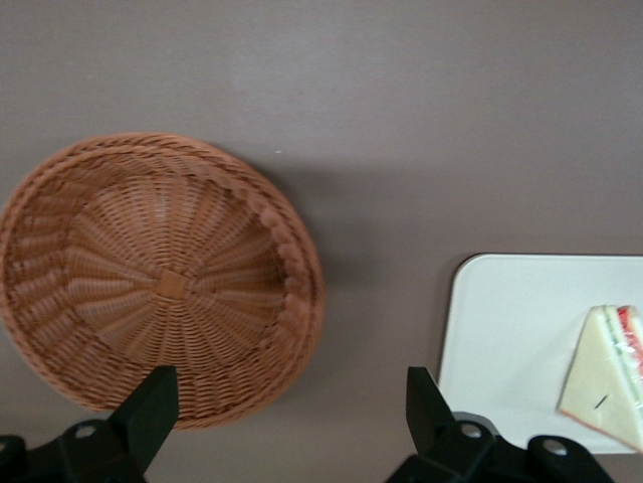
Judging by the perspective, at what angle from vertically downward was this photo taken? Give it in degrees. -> about 17°
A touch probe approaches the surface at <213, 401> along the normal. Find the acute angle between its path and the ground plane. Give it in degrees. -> about 38°
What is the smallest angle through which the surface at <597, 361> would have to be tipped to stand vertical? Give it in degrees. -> about 4°
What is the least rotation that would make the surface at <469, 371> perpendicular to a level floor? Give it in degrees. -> about 90°
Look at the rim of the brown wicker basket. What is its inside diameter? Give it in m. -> about 0.272 m
